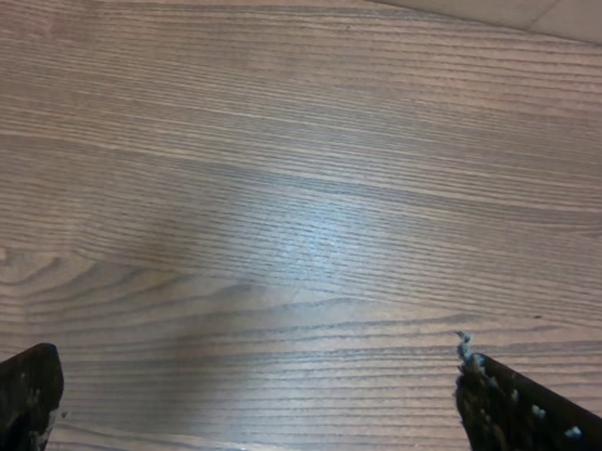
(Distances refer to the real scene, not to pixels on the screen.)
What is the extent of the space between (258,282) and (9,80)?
0.833 feet

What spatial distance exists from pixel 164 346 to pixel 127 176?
0.135 metres

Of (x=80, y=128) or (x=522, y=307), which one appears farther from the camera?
(x=522, y=307)

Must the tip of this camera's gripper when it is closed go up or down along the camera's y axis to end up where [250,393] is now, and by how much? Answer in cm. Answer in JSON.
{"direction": "down", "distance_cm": 9.5}

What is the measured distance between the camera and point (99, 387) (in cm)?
29.1

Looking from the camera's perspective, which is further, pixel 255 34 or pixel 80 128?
pixel 255 34

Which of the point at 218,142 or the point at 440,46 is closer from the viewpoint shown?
the point at 218,142

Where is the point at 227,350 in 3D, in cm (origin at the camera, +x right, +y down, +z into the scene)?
(-5.7, 9.6, 30.9)

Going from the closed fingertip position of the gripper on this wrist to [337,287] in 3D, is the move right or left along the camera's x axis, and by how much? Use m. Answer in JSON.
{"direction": "right", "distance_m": 0.038}

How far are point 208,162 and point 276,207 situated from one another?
2.56 inches

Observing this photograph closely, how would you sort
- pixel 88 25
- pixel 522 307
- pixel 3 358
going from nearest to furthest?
pixel 3 358, pixel 88 25, pixel 522 307

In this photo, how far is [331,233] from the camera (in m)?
0.332

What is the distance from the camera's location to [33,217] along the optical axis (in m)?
0.294

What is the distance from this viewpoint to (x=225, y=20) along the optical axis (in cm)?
33.5

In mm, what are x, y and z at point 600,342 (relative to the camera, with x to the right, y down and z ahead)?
(249, 98, 361)

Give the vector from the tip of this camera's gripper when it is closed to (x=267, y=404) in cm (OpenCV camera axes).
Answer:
(-1.7, 10.3, 21.5)

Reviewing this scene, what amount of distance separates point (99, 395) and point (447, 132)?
34.9 centimetres

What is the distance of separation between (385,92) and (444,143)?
0.066 meters

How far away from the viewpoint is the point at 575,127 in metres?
0.377

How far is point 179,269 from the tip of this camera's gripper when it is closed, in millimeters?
230

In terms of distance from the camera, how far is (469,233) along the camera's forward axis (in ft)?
1.152

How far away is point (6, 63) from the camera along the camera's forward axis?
0.990 ft

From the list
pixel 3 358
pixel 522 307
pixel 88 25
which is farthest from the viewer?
pixel 522 307

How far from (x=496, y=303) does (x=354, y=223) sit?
0.135 meters

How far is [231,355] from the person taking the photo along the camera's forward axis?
0.309 metres

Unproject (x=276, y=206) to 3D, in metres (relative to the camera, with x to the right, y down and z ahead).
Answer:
(-0.020, -0.015, 0.326)

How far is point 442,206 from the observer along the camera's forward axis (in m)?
0.350
